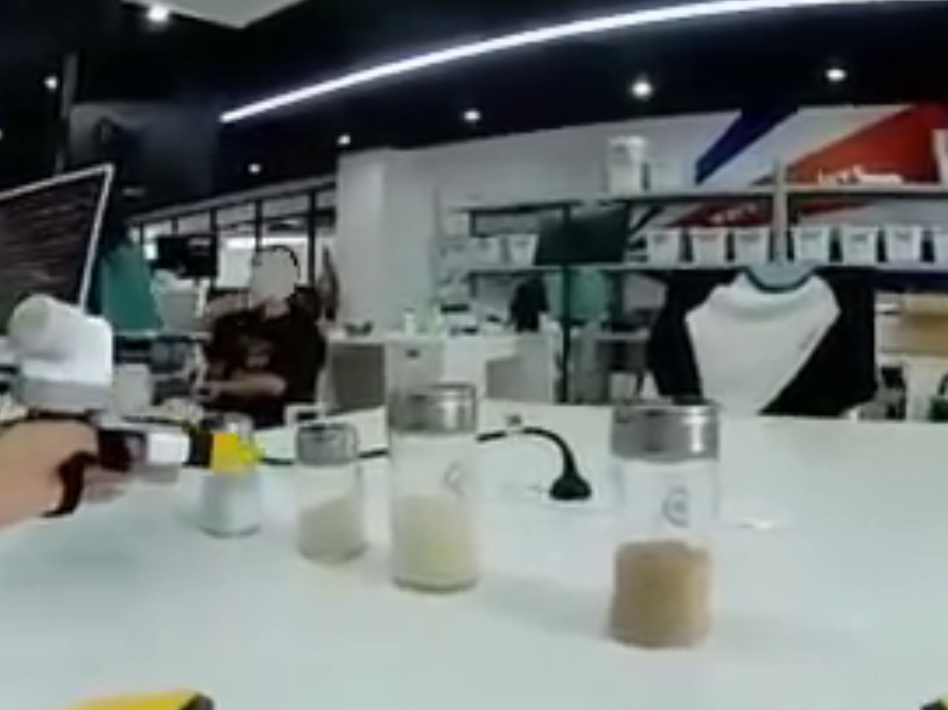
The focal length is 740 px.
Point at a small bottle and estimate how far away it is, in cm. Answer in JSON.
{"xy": [662, 438], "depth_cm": 34.7}
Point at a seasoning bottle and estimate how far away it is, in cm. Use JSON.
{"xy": [428, 421], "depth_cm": 42.0}
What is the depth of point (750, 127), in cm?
518.3
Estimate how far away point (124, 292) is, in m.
1.755
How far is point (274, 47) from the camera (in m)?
4.433
